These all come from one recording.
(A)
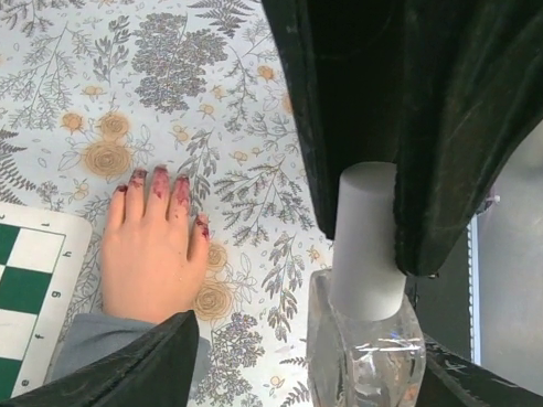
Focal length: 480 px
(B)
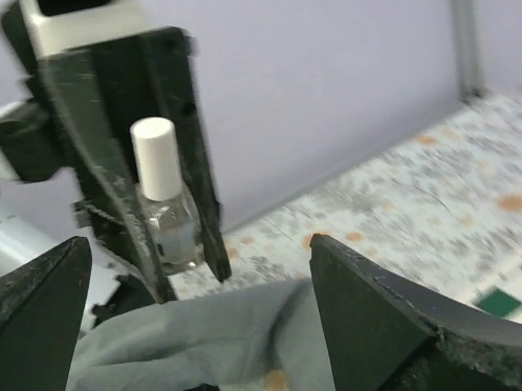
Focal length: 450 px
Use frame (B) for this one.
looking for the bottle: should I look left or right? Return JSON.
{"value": "left"}
